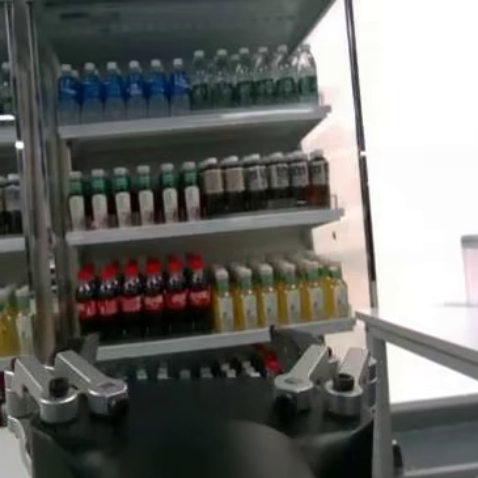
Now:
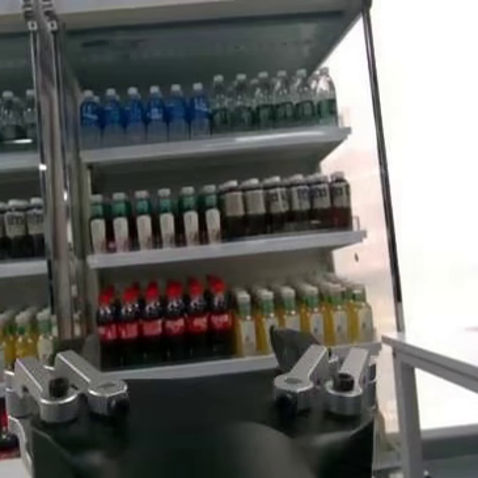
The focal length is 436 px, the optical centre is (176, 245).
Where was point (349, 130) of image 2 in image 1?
[328, 108]
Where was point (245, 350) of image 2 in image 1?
[223, 325]
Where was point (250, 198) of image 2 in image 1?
[230, 175]
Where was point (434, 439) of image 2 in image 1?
[402, 411]
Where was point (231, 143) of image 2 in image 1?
[210, 120]
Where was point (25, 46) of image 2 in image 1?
[0, 17]
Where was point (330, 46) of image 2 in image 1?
[312, 22]
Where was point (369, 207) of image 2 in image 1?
[347, 186]
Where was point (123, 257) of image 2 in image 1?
[102, 234]
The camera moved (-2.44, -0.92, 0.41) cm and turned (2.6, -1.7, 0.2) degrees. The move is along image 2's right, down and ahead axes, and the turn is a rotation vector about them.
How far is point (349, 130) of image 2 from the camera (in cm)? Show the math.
In image 1: (328, 108)
Lens distortion: small
Without the rotation = (328, 108) rotated by (-2.6, 1.7, -0.2) degrees = (340, 128)
Shift in x = 340 − 349 = -9 px, too small to triangulate
Estimated depth ≈ 141.7 cm
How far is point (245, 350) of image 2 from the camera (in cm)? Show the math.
In image 1: (223, 325)
Lens distortion: small
Without the rotation = (223, 325) rotated by (-2.6, 1.7, -0.2) degrees = (237, 346)
Shift in x = 237 − 245 = -8 px, too small to triangulate
Estimated depth ≈ 132.7 cm
